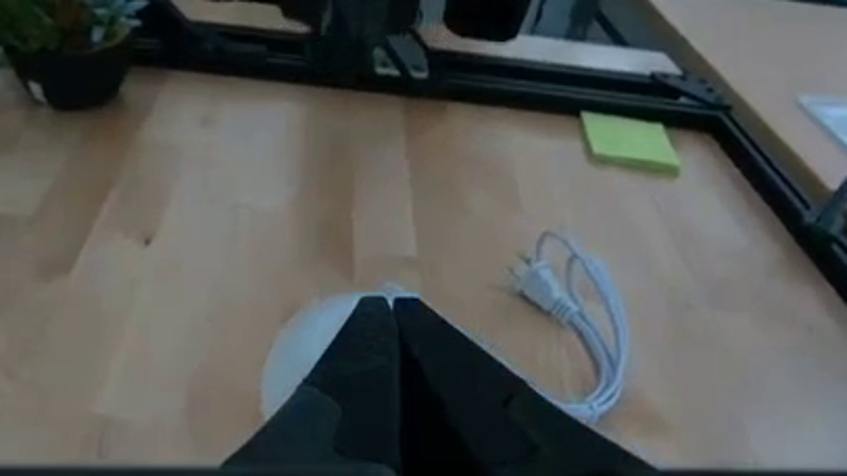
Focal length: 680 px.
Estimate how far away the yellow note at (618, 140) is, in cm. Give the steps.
Physical size ≈ 7.8 cm
Edge pixels: (586, 135), (674, 150)
Apparent size = √((674 - 586)² + (150 - 135)²) = 89 px
Distance = focal length × physical size / apparent size = 680 × 7.8 / 89 = 59.6 cm
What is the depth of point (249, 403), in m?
0.354
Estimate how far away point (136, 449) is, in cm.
32.5
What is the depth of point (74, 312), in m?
0.391
